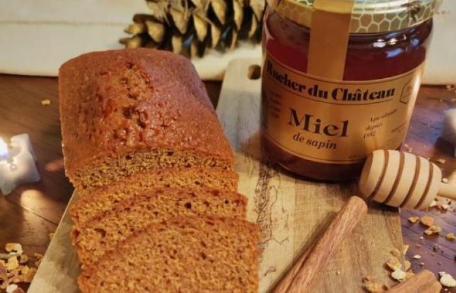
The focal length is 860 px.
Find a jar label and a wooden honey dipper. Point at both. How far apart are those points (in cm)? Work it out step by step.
Jar label: pixel (335, 113), depth ≈ 46.1 cm
Wooden honey dipper: pixel (402, 180), depth ≈ 46.5 cm
Offset across the image ≈ 5.2 cm
Depth offset = 46.5 - 46.1 = 0.4 cm
Distance = √(offset across the image² + depth offset²) = √(5.2² + 0.4²) = 5.2 cm
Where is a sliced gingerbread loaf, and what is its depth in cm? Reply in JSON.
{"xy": [135, 116], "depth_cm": 45.1}
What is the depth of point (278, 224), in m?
0.476
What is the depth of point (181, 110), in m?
0.463
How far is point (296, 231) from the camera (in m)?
0.472
